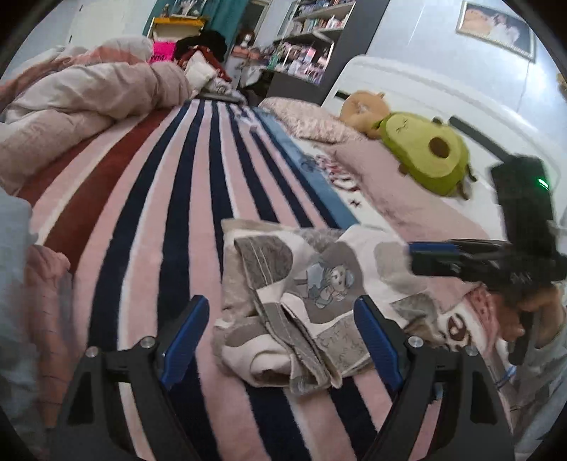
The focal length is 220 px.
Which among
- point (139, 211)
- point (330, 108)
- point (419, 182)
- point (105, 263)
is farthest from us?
point (330, 108)

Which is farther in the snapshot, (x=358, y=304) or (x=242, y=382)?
(x=242, y=382)

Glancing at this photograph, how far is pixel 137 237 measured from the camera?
22.1 cm

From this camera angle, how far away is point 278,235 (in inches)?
8.95

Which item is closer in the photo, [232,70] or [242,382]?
[242,382]

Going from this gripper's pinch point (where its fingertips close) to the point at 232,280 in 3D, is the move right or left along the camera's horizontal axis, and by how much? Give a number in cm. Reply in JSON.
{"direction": "left", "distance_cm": 4.5}

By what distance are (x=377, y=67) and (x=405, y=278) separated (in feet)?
4.25

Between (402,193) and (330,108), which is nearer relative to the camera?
(402,193)

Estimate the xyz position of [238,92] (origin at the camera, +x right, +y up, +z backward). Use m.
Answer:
(-0.403, 1.342, -1.649)

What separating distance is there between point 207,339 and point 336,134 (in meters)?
0.90

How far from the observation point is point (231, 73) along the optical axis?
2.11 metres

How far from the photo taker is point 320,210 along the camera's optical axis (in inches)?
16.40

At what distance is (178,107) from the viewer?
0.71m

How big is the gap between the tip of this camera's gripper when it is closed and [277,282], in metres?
0.07

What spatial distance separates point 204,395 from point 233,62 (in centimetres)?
301.6

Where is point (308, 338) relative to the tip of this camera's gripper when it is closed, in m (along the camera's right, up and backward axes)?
(0.022, -0.045, -0.029)

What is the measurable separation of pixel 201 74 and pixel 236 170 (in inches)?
59.64

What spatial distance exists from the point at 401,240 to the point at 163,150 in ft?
1.87

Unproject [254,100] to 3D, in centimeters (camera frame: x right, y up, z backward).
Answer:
(-23.5, 119.4, -160.7)

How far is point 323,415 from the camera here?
14.0 centimetres

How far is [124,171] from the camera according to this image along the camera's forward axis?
304mm

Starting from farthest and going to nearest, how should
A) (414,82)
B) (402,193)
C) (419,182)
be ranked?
(414,82)
(419,182)
(402,193)

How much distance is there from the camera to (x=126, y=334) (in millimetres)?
139

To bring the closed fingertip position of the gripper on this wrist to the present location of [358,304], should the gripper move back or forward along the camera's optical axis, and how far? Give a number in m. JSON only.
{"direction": "back", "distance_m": 0.026}

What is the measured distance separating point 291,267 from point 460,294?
0.37 meters

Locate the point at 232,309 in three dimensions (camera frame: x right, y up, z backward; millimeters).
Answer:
(-42, -60, -174)

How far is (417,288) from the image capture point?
0.23 metres
